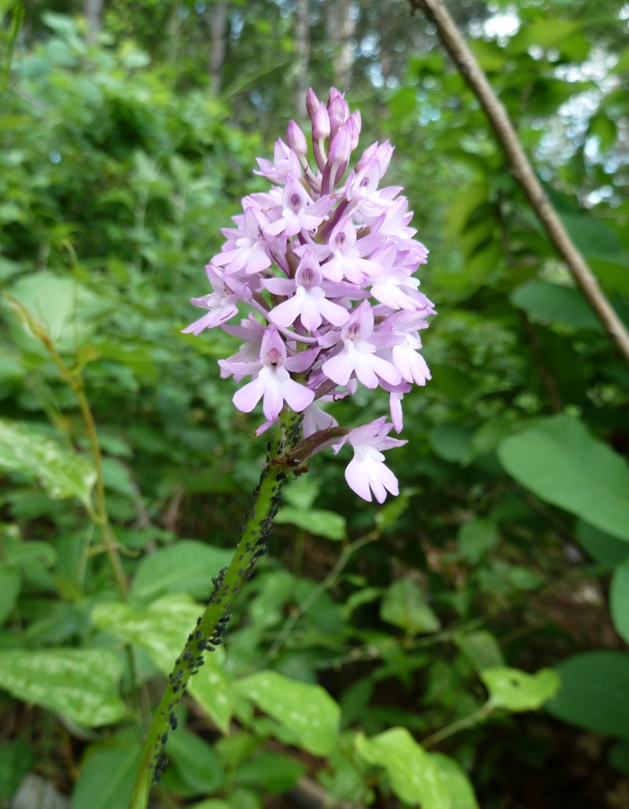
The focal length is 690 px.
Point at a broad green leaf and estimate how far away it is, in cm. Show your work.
Location: (169, 645)
Edges: (99, 604), (232, 703)
Apparent size = √((232 − 99)² + (703 − 604)²) = 166 px
Physical size ≈ 4.3 cm
Distance = focal length × physical size ÷ apparent size = 690 × 4.3 ÷ 166 = 17.9 cm
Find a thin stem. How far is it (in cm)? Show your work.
Location: (458, 725)
Edges: (421, 745), (491, 707)
Apparent size = √((491 − 421)² + (745 − 707)²) = 80 px
Physical size ≈ 2.9 cm
Distance = focal length × physical size ÷ apparent size = 690 × 2.9 ÷ 80 = 25.0 cm
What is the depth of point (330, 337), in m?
0.140
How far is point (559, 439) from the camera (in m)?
0.286
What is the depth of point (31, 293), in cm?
30.7
